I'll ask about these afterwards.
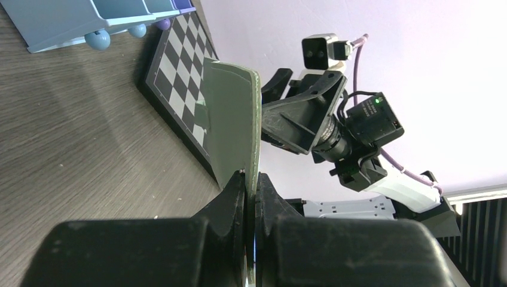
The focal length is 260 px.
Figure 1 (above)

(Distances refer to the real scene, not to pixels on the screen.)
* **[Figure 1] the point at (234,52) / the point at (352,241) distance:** 75.4 centimeters
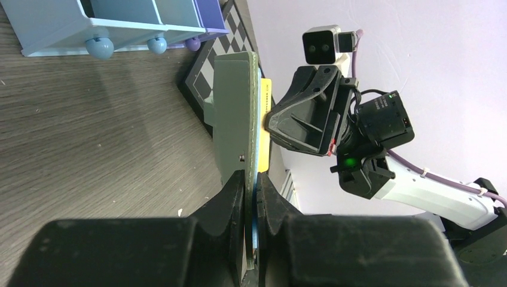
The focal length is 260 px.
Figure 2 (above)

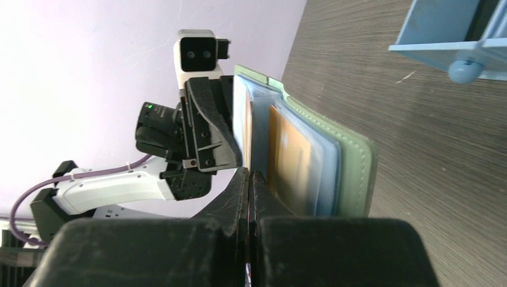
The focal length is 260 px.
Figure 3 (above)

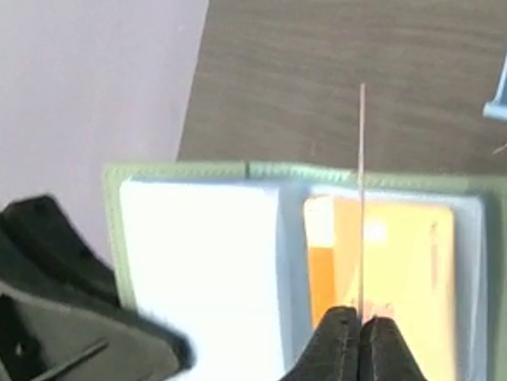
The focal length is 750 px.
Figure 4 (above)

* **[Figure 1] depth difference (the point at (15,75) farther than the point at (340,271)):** 15.5 centimeters
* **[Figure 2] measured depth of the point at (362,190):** 37.8 centimeters
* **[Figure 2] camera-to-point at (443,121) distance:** 69.3 centimeters
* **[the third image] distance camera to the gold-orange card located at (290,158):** 11.6 centimeters
